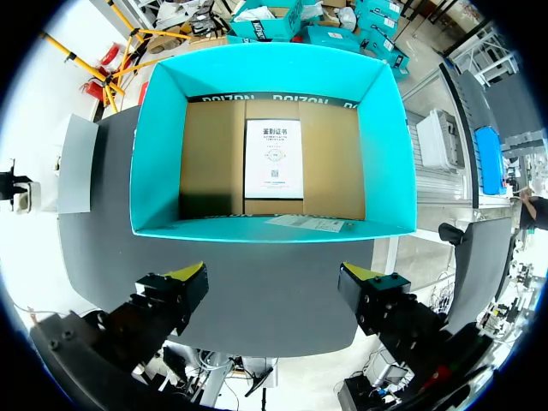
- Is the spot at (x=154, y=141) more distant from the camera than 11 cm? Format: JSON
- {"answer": true}
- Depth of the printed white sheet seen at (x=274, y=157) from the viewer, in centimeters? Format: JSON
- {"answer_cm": 34.7}
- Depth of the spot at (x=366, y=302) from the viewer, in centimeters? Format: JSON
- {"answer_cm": 7.4}
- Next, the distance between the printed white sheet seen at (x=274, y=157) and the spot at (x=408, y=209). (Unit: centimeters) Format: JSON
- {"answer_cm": 26.0}
